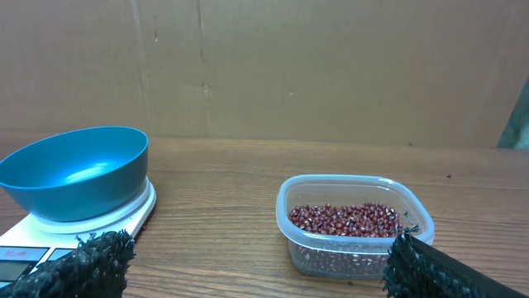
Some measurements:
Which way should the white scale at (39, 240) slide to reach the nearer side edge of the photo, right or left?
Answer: left
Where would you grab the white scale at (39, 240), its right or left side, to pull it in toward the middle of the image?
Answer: right
